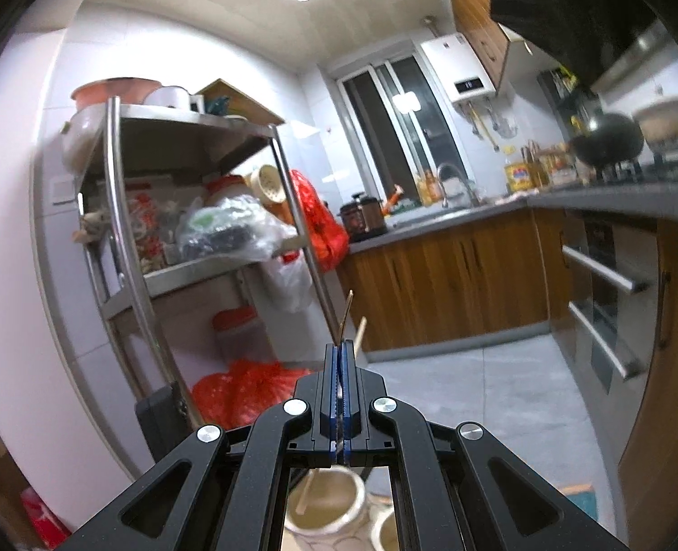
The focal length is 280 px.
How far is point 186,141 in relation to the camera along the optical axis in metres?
0.609

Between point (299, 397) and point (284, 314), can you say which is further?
point (284, 314)

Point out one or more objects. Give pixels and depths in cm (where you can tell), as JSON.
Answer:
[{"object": "cream cup", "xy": [330, 503], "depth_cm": 20.3}, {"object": "steel shelf rack", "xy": [127, 237], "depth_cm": 37.7}, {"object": "chopstick", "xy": [306, 492]}, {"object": "thin gold utensil handle", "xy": [346, 313]}]

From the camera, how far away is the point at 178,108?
51.0 centimetres

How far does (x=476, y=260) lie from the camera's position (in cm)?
135.6

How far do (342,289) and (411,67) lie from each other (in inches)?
75.43

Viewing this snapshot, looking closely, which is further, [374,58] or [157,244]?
[374,58]

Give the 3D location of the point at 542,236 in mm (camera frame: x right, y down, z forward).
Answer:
(1004, -199, 1095)

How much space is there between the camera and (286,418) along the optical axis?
72 millimetres

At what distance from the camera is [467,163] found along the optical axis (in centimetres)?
176.7

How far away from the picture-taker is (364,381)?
0.312 feet

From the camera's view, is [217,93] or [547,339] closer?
[217,93]

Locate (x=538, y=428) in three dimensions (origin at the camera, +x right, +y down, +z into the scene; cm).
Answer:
(75.0, 56.6, 72.1)

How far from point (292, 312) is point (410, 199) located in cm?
137.8

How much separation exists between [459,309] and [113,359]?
1.585 metres

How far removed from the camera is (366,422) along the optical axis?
0.077 m

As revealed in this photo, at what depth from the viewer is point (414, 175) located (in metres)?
2.021

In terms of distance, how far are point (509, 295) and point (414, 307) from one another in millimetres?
561
